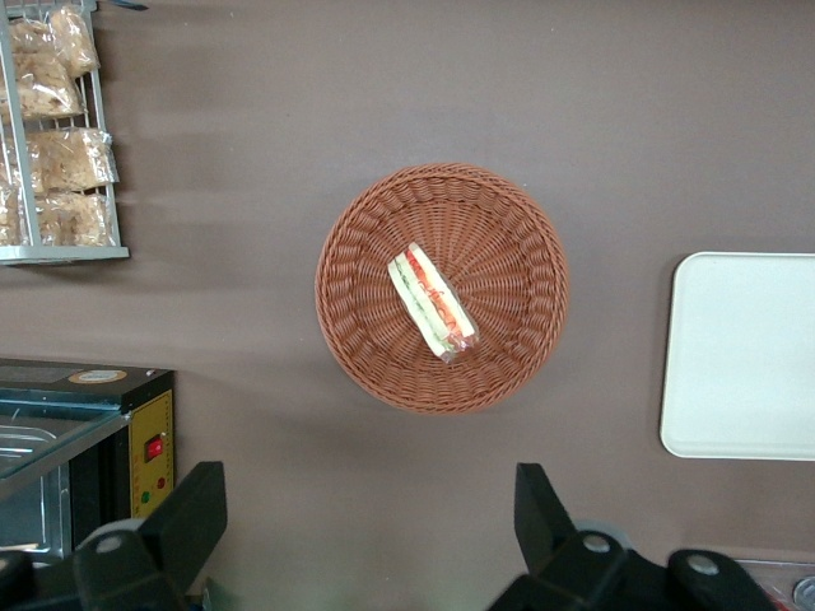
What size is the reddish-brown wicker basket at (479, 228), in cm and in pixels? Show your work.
Actual size ≈ 29.0 cm
Edge pixels: (316, 288), (567, 288)
Size in pixels = 567 − 316 = 251 px
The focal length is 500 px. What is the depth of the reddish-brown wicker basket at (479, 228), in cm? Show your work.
Depth = focal length × actual size ÷ size in pixels = 500 × 29.0 ÷ 251 = 57.8 cm
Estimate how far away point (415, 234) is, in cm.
60.9
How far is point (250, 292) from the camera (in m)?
0.637
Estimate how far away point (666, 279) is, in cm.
61.6
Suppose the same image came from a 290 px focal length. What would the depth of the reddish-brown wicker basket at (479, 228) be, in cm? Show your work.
Depth = focal length × actual size ÷ size in pixels = 290 × 29.0 ÷ 251 = 33.5 cm
